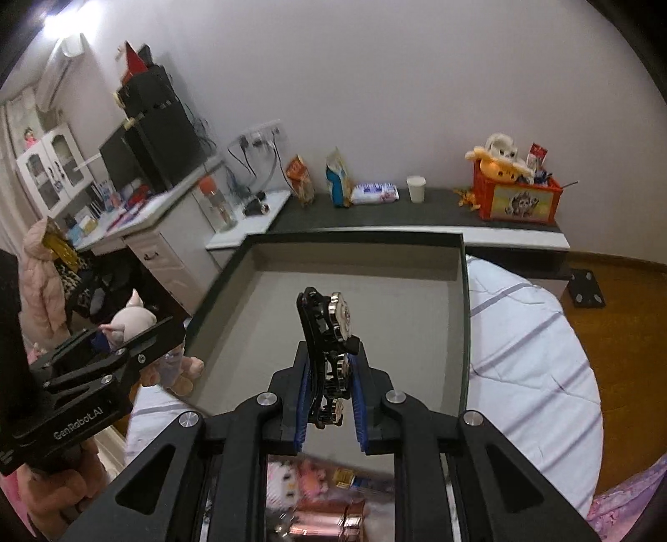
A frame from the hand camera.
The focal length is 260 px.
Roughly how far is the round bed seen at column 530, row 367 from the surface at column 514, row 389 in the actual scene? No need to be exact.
29mm

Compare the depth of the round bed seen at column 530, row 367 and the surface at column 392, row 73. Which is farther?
the surface at column 392, row 73

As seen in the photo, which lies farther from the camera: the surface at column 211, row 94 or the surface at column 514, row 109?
the surface at column 211, row 94

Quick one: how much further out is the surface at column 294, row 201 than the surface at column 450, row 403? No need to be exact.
976mm

